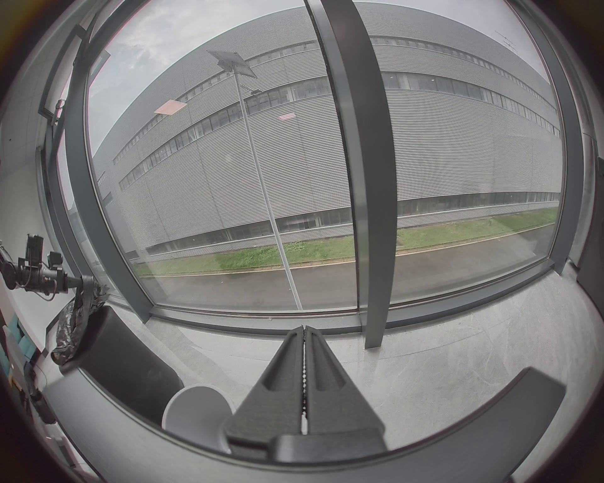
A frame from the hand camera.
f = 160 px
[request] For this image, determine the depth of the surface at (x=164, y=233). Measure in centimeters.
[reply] 63.2 cm
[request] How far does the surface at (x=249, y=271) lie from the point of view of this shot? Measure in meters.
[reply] 0.650 m
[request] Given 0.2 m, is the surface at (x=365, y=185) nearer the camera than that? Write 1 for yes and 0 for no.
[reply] 0
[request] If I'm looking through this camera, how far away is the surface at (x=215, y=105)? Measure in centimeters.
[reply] 38.0 cm
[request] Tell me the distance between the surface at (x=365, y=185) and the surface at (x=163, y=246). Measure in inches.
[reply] 36.1 in
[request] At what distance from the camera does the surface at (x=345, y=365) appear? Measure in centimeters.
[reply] 48.4 cm
